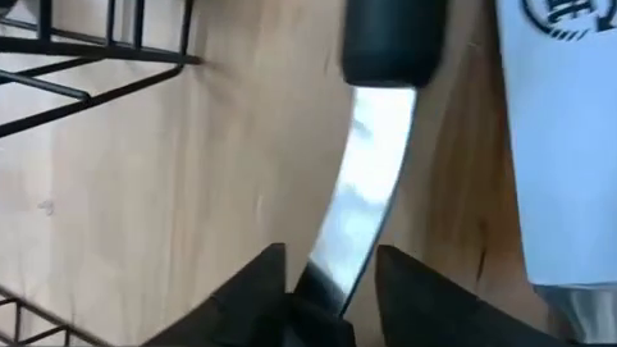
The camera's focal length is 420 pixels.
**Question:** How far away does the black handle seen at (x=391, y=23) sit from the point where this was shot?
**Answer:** ~7.3 centimeters

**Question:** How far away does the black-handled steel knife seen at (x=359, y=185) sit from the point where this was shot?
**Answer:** ~8.5 centimeters

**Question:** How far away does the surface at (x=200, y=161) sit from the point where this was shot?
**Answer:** ~13.0 centimeters

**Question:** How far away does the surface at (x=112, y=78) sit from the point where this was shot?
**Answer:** ~13.3 centimeters

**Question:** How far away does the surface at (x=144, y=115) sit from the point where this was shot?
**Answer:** ~13.2 centimeters

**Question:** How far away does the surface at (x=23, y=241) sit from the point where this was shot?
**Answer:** ~15.7 centimeters

